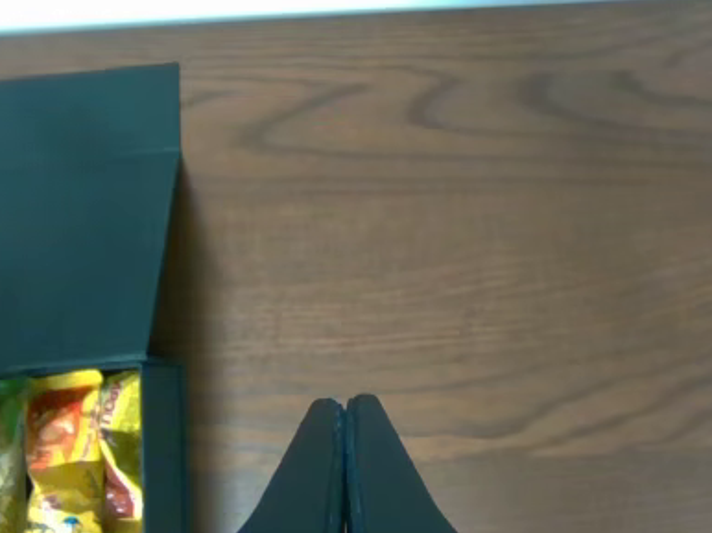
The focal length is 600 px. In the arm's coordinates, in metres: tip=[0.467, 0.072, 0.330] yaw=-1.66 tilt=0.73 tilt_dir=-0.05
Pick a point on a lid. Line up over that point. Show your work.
Lid: pixel (11, 290)
Going straight down, the gripper lands at: (351, 413)
Gap right in the picture ≈ -0.220 m
Gap up in the picture ≈ 0.073 m
Picture right, in the arm's axes = (cos(yaw), sin(yaw)) = (cos(-1.66), sin(-1.66)) = (-0.089, -0.996)
Picture up, in the arm's axes = (-sin(yaw), cos(yaw)) = (0.996, -0.089)
Move = gap right * picture right + gap up * picture up = -0.220 * (-0.089, -0.996) + 0.073 * (0.996, -0.089) = (0.092, 0.213) m
Goal = tip + move = (0.467, 0.072) + (0.092, 0.213) = (0.559, 0.285) m
Length of the move = sqrt(0.092^2 + 0.213^2) = 0.232 m
Already lined up (within 0.02 m)? 0.232 >= 0.02, so no
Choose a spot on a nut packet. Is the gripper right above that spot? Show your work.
Nut packet: pixel (65, 461)
Going straight down, the gripper lands at: (351, 413)
Gap right in the picture ≈ -0.178 m
Gap up in the picture ≈ -0.032 m
Picture right, in the arm's axes = (cos(yaw), sin(yaw)) = (cos(-1.66), sin(-1.66)) = (-0.089, -0.996)
Picture up, in the arm's axes = (-sin(yaw), cos(yaw)) = (0.996, -0.089)
Move = gap right * picture right + gap up * picture up = -0.178 * (-0.089, -0.996) + (-0.032) * (0.996, -0.089) = (-0.016, 0.180) m
Goal = tip + move = (0.467, 0.072) + (-0.016, 0.180) = (0.451, 0.252) m
Length of the move = sqrt((-0.016)^2 + 0.180^2) = 0.181 m
Lined up (within 0.02 m)? 0.181 >= 0.02, so no
